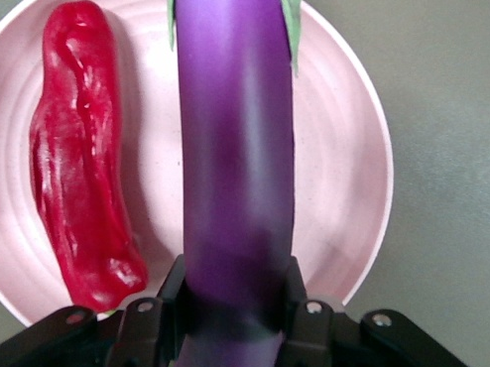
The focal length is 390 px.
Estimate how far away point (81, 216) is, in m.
0.161
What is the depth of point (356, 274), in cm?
18.6
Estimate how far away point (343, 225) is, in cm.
19.4
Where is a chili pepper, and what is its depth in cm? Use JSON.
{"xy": [75, 123], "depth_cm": 15.6}
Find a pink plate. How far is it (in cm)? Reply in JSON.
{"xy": [342, 140], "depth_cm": 18.6}
